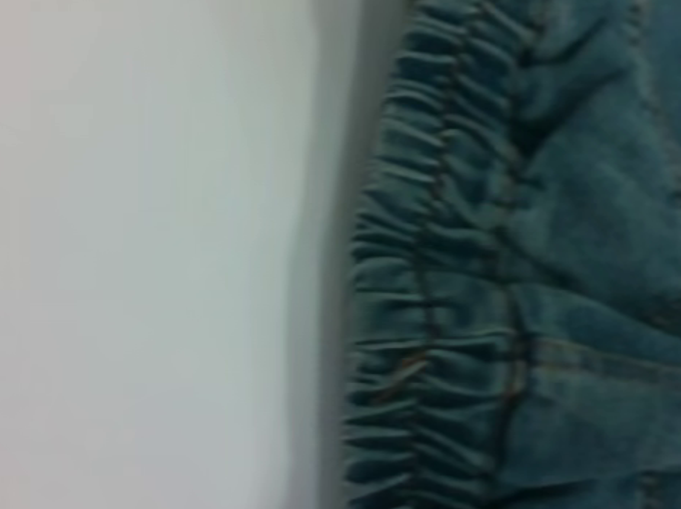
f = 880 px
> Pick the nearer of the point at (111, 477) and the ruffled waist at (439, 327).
The point at (111, 477).
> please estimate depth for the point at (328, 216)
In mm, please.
That's 233 mm.
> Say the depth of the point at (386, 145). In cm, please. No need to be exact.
24 cm, roughly.
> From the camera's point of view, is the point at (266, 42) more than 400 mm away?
No.
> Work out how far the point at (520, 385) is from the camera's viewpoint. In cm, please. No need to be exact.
I'd estimate 23 cm.
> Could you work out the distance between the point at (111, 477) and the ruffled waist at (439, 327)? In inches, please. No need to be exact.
Looks like 4 in.
